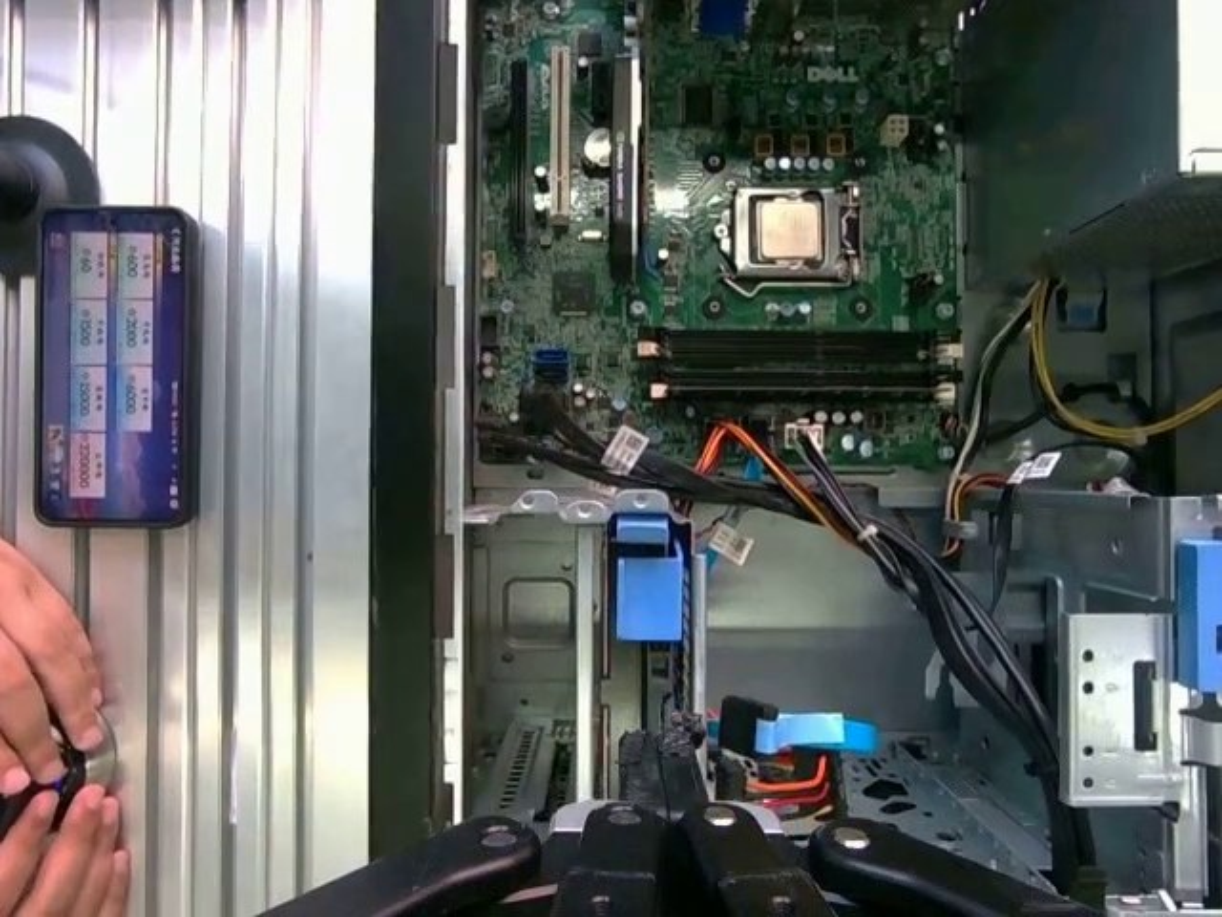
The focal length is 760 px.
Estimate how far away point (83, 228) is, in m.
0.386
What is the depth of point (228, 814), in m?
0.401
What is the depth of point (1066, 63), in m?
0.307
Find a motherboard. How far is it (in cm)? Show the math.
Pixel: (718, 205)
Edges: (482, 234), (955, 234)
Span in pixels = 955 - 482 = 473 px
Physical span: about 24.3 cm
Distance = focal length * physical span / span in pixels = 760 * 24.3 / 473 = 39.0 cm
